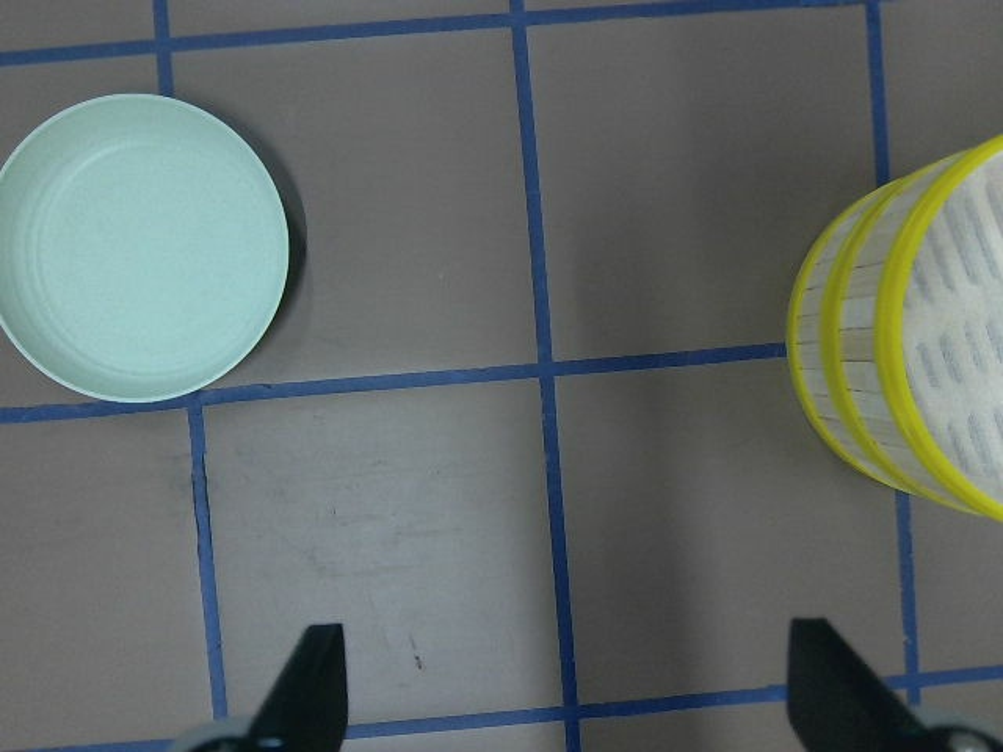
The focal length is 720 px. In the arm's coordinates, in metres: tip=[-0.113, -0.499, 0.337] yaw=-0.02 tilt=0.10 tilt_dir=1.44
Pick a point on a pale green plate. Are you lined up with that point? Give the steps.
Pale green plate: pixel (144, 242)
Spot straight below the gripper: (519, 456)
Error right in the picture: about -0.251 m
Error up in the picture: about 0.149 m
Picture right, in the arm's axes = (cos(yaw), sin(yaw)) = (cos(-0.02), sin(-0.02)) = (1.000, -0.020)
Picture up, in the arm's axes = (-sin(yaw), cos(yaw)) = (0.020, 1.000)
Move = error right * picture right + error up * picture up = -0.251 * (1.000, -0.020) + 0.149 * (0.020, 1.000) = (-0.248, 0.154) m
New position = tip + move = (-0.113, -0.499) + (-0.248, 0.154) = (-0.361, -0.345) m
Distance to move = sqrt((-0.248)^2 + 0.154^2) = 0.292 m
Lined up (within 0.02 m)? 0.292 >= 0.02, so no
